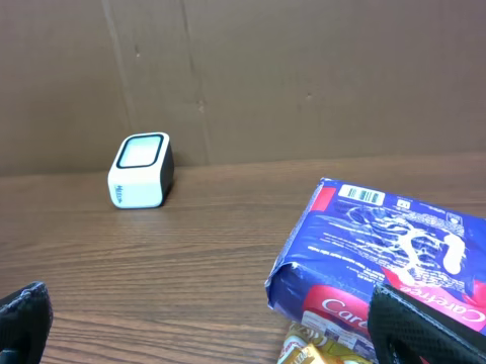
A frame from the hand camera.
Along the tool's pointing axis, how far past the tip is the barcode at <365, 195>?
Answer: That'd be 16.4cm.
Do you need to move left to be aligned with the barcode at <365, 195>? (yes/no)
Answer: No.
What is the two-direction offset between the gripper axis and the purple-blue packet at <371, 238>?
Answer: Shift 11.1cm right and 5.8cm down.
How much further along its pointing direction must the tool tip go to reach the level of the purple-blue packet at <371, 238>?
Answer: 11.6cm ahead.
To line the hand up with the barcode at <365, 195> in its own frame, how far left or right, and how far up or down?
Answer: Shift 12.6cm right and 4.9cm down.
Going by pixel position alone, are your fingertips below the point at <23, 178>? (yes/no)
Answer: Yes.
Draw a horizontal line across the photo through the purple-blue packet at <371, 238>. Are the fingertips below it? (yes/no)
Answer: Yes.
